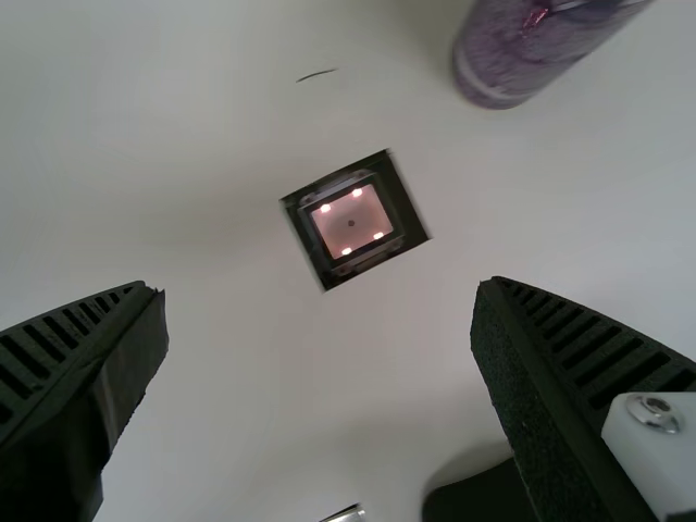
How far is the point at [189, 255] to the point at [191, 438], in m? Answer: 0.113 m
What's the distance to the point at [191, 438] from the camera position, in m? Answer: 0.258 m
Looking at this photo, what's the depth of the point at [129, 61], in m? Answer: 0.250 m
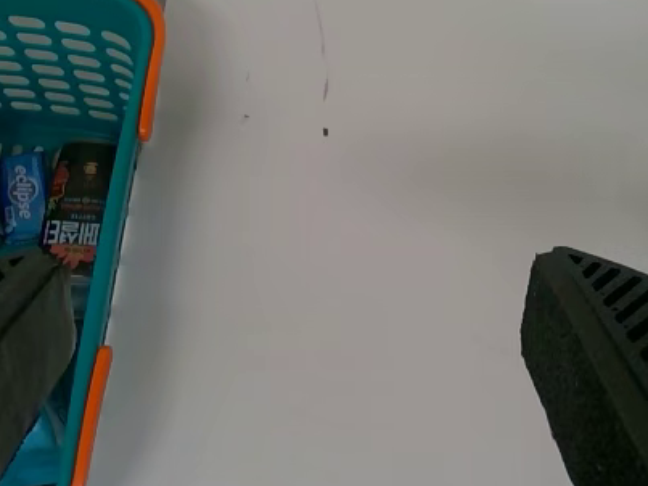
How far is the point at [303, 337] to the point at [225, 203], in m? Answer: 0.105 m
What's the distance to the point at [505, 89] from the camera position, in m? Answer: 0.481 m
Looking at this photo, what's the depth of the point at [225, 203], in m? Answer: 0.430 m
